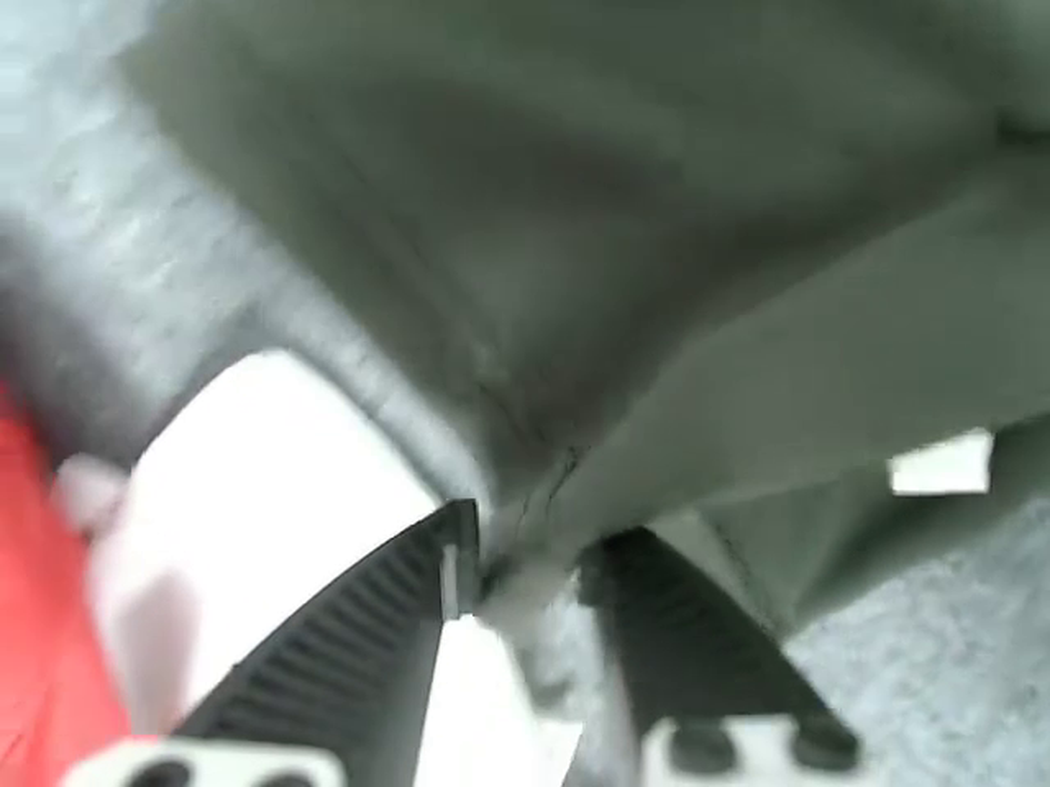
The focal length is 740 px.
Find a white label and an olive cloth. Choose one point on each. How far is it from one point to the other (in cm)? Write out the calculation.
White label: pixel (942, 463), depth ≈ 14.2 cm
Olive cloth: pixel (658, 248), depth ≈ 13.9 cm
Offset in the image plane ≈ 6.8 cm
Depth offset = 14.2 - 13.9 = 0.3 cm
Total distance = sqrt(offset in the image plane^2 + depth offset^2) = sqrt(6.8^2 + 0.3^2) = 6.8 cm
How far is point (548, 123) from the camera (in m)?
0.131
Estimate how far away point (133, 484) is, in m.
0.152
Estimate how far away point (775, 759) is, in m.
0.074
